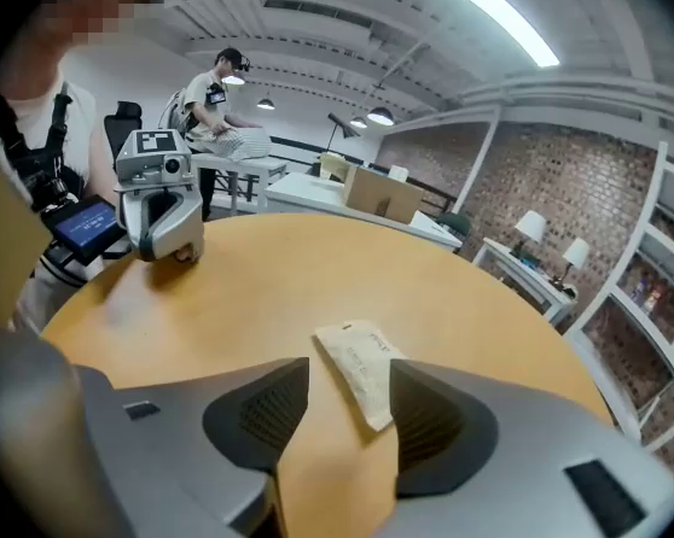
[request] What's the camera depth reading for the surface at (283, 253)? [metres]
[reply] That's 0.292m.
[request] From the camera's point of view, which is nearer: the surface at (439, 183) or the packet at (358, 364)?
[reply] The packet at (358, 364), by the look of it.
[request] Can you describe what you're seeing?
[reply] I see a round wooden table with a small pale packet on it near my gripper's jaws, another gripper device at the left by a person, and behind them a room with a second person in a cap, white tables, a cardboard box, lamps and a brick wall.
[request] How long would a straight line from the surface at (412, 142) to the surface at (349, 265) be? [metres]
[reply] They're about 4.852m apart.
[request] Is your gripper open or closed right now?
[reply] It's open.
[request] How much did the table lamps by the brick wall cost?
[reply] I can't tell from the picture what the lamps cost.
